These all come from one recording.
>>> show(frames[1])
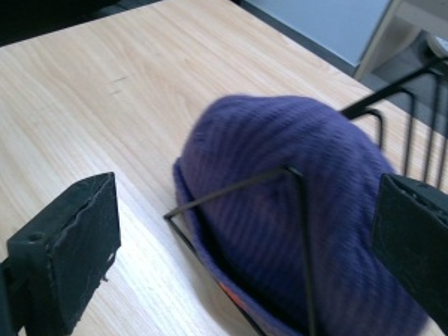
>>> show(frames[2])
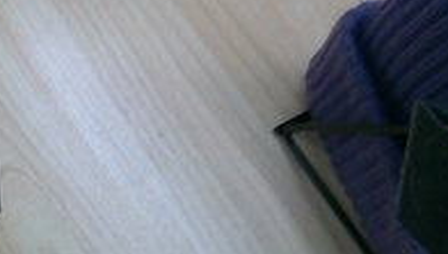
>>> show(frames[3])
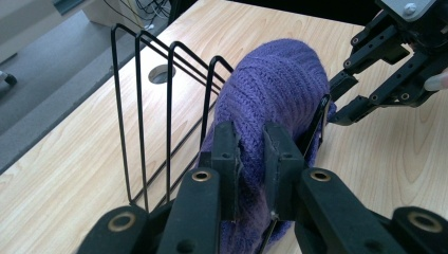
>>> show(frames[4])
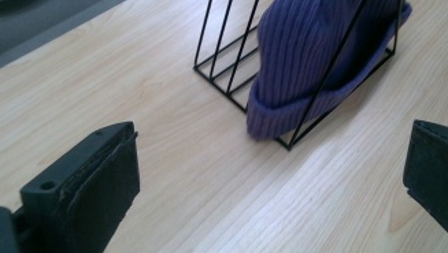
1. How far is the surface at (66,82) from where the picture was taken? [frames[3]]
approximately 1325 mm
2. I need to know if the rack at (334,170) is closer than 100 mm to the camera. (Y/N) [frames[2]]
N
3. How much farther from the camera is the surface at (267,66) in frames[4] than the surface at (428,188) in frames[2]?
137 mm
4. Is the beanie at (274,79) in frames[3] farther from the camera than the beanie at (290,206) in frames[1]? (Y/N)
N
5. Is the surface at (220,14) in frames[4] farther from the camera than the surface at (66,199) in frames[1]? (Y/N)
Y
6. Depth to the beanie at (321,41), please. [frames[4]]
approximately 215 mm
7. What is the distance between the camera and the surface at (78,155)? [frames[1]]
approximately 342 mm
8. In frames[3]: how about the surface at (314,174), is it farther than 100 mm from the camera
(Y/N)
N
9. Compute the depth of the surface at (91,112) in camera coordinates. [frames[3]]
approximately 367 mm
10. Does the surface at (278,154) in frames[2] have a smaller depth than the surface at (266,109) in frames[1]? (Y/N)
N
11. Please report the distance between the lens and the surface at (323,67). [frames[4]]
approximately 247 mm
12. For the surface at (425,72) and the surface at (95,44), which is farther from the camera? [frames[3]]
the surface at (95,44)
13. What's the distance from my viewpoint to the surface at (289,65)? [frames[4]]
approximately 221 mm
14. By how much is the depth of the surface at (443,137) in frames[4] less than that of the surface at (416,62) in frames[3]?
100 mm
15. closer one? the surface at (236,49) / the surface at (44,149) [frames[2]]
the surface at (44,149)
